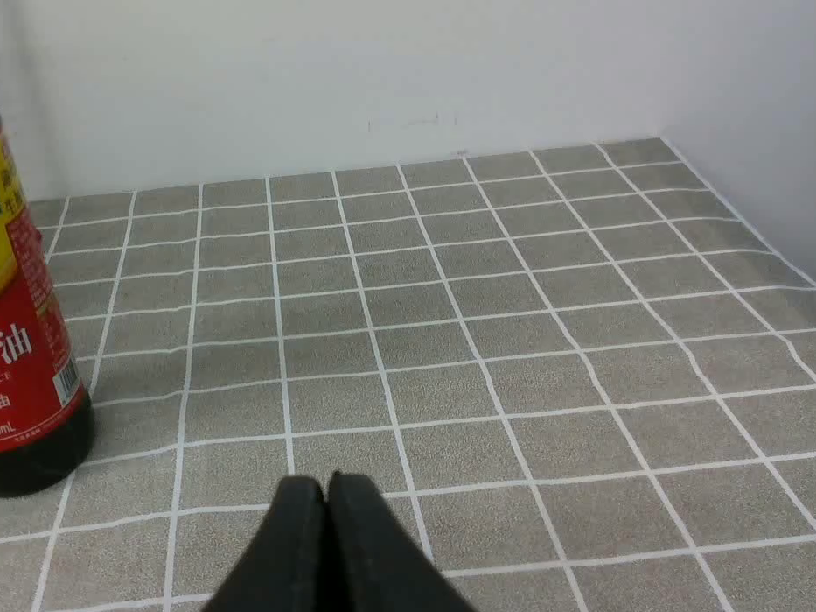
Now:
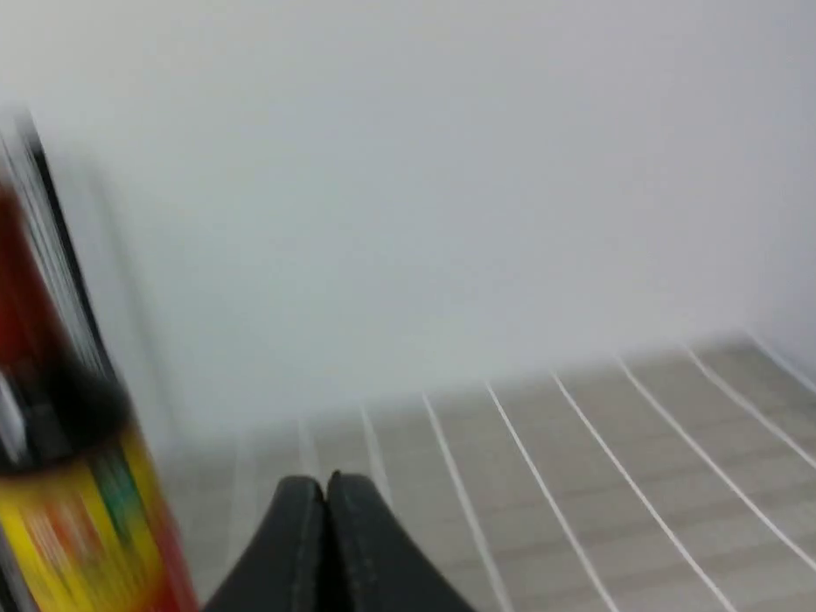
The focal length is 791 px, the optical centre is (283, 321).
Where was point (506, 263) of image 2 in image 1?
[435, 38]
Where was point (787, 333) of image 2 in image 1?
[700, 143]
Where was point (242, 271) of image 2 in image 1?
[146, 16]
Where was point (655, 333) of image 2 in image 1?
[573, 131]
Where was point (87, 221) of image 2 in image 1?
out of view
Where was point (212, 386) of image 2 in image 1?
[107, 148]
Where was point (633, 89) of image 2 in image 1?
out of view
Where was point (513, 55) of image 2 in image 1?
out of view
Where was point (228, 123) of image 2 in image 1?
out of view
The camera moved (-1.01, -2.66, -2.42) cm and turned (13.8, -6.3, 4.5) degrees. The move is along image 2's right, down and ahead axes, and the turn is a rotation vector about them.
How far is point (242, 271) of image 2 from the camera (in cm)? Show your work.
Same point in image 1: (146, 16)
Lens distortion: small
With the camera's turn undone = (146, 16) rotated by (-13.8, 6.3, -4.5) degrees = (225, 230)
Disparity in y = 230 - 271 = -41 px
Pixels from centre = 230 - 321 = -91 px
Depth = (focal length * move down - pixels from centre * move ahead) / disparity = (791 * (-2.66) - (-91) * (-2.42)) / (-41) = (-2104.06 - 220.22) / (-41) = -2324.28 / (-41) = 56.7 cm
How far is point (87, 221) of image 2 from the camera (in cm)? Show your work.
Same point in image 1: out of view, so can't triangulate
Estimated depth: about 56.3 cm
